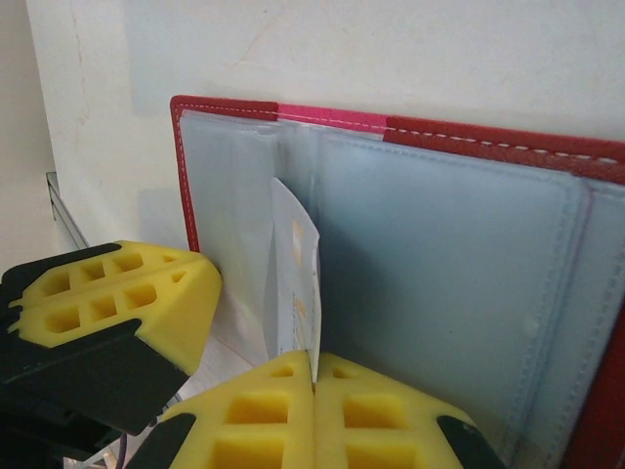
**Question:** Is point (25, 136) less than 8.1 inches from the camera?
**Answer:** Nope

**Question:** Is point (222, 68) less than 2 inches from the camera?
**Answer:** Nope

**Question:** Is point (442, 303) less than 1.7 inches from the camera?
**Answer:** Nope

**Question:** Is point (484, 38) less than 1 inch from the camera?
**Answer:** Nope

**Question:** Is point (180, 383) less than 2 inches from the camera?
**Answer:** Nope

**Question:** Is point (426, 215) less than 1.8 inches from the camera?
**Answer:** Nope

